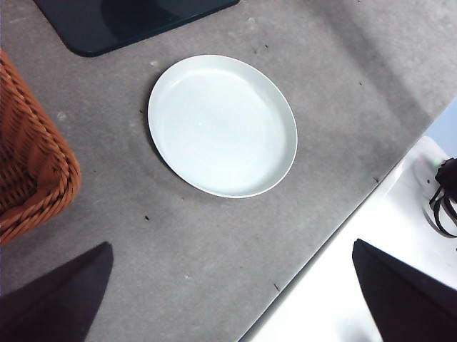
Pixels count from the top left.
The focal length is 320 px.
Would the white plate at x=223, y=127 be narrow enough for fingers opened to 40cm? Answer: yep
Which direction, right or left, gets the white plate at x=223, y=127 over to the basket at x=40, y=174? Answer: left
